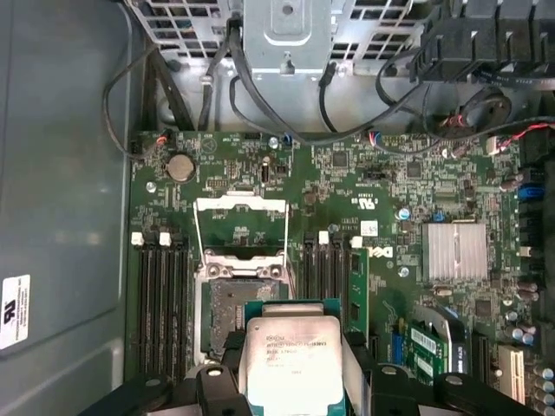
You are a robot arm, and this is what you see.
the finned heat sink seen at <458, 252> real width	47 mm
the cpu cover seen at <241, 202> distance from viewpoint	253 mm
